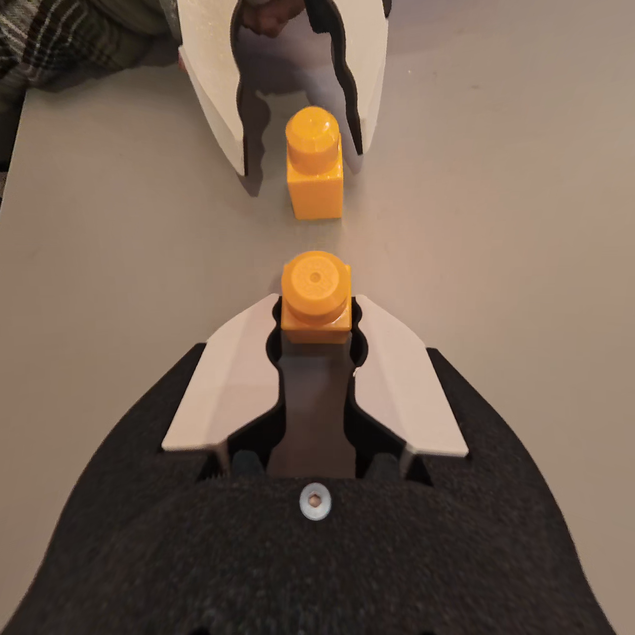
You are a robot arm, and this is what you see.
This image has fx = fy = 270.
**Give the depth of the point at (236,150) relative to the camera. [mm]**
144mm.

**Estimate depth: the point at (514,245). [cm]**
17.2cm.

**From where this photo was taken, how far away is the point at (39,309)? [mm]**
178mm.

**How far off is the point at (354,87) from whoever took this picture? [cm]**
13.8cm.

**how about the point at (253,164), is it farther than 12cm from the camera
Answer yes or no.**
Yes.

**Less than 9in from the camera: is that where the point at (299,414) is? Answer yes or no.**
Yes.

